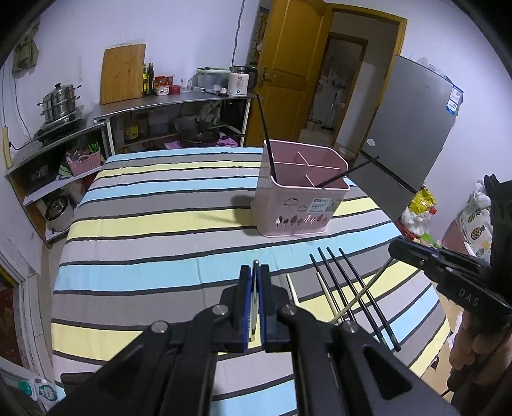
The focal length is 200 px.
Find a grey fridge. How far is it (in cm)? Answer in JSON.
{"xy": [393, 181], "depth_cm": 102.3}
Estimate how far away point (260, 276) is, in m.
0.11
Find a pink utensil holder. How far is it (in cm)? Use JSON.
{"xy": [288, 207], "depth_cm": 31.2}
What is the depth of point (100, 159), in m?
0.85
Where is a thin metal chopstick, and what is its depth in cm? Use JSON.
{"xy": [349, 282], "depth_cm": 30.0}
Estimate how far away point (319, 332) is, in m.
0.07
